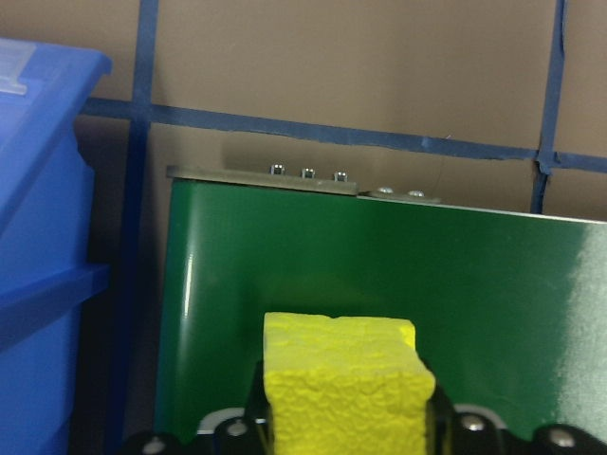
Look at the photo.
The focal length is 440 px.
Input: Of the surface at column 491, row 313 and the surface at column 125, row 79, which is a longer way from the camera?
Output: The surface at column 125, row 79 is deeper.
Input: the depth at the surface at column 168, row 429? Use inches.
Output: 7.3 inches, roughly.
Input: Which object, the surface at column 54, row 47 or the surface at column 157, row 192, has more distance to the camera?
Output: The surface at column 157, row 192.
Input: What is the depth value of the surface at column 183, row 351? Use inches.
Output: Around 7.3 inches.
